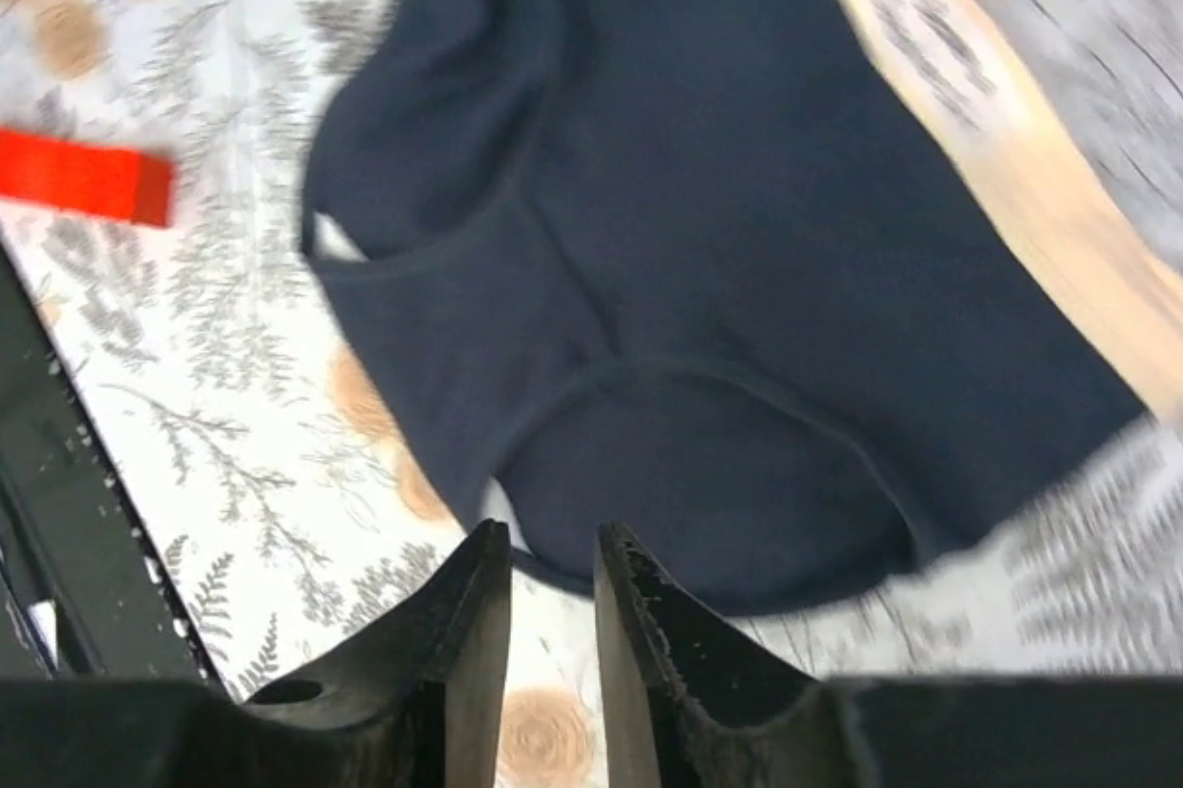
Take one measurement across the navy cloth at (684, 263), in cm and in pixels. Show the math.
Actual size ≈ 20.2 cm
Opposite edges: (419, 460), (899, 104)
Size in the image = sqrt((899 - 419)^2 + (460 - 104)^2) = 598 px
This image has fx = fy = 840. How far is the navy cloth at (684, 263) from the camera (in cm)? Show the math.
Distance from the camera = focal length * actual size / size in the image = 840 * 20.2 / 598 = 28.4 cm
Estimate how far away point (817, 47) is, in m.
0.271
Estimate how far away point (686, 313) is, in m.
0.286
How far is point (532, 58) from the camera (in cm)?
27.8
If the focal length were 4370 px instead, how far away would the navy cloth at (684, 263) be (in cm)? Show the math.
Distance from the camera = focal length * actual size / size in the image = 4370 * 20.2 / 598 = 147.6 cm
